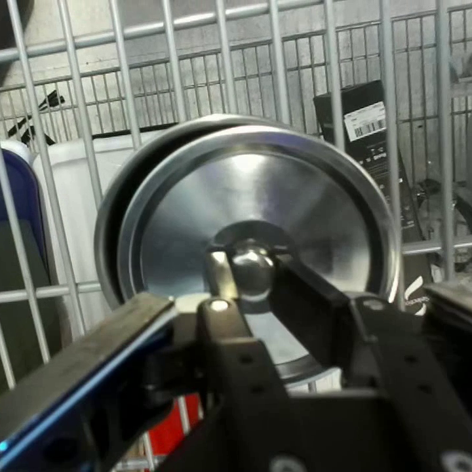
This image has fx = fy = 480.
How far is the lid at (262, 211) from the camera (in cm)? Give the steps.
Actual size ~ 9.6 cm
Endpoints: (125, 211), (388, 212)
Size in the image = sqrt((388 - 125)**2 + (212 - 211)**2) = 263 px
Depth = focal length * actual size / size in the image = 480 * 9.6 / 263 = 17.5 cm
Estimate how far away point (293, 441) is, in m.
0.072
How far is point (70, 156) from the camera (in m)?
0.623
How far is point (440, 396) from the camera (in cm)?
8.4
